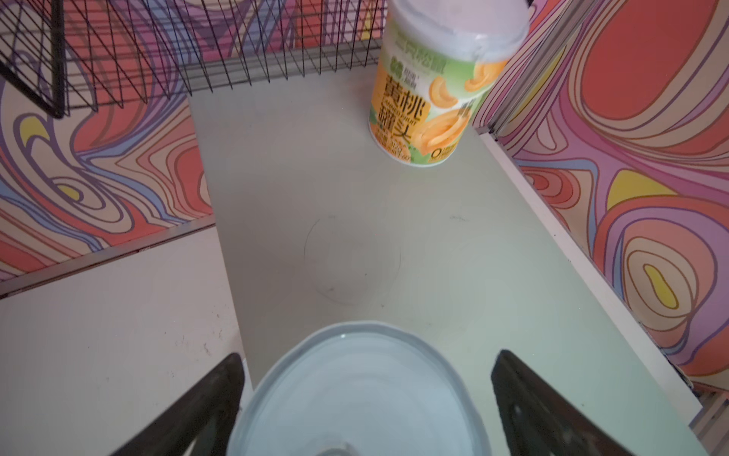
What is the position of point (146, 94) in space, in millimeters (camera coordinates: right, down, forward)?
(-282, -154, 325)

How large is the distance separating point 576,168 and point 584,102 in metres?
0.143

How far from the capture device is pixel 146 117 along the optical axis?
1.134 feet

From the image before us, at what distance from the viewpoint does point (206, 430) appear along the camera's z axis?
0.273ft

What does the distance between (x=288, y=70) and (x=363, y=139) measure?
0.286 feet

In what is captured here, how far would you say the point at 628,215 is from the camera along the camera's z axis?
56.3cm

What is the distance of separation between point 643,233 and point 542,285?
614 millimetres

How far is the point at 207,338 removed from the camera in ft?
1.419

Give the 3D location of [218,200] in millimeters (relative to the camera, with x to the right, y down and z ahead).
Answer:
(-93, -14, 160)

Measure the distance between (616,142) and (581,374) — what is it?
61.7 cm

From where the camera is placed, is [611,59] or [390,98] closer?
[390,98]

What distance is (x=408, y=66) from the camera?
138 millimetres

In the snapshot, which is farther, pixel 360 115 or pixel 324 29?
pixel 324 29

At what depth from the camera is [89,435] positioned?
1.193ft

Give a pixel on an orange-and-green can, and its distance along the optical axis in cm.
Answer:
(434, 99), 14.4 cm

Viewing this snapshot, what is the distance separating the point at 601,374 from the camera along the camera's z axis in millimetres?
149

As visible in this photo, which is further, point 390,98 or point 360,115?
point 360,115

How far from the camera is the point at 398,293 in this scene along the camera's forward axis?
0.500 feet
